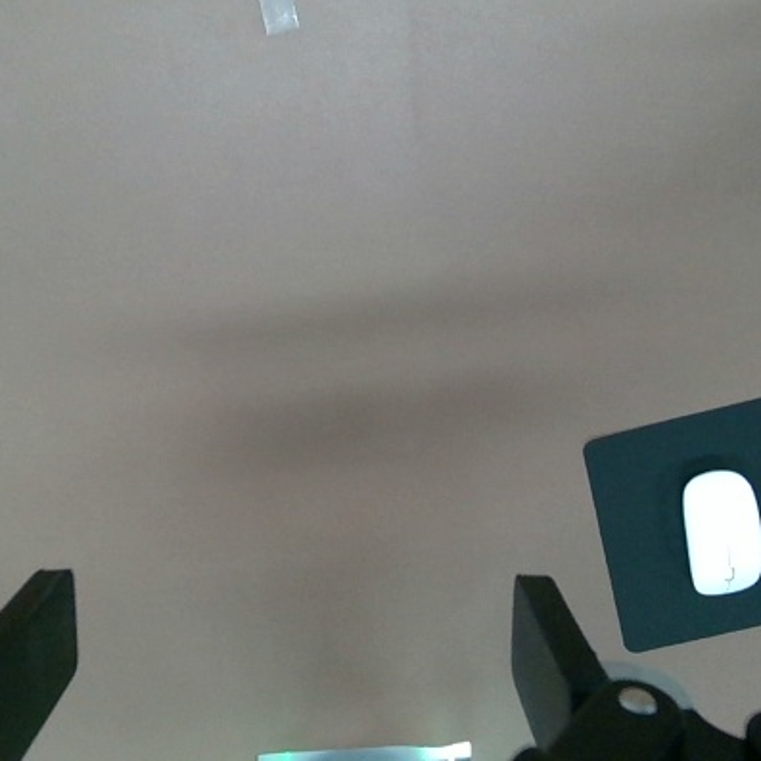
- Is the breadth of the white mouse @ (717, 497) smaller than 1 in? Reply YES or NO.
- NO
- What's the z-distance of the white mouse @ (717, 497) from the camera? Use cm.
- 59.6 cm
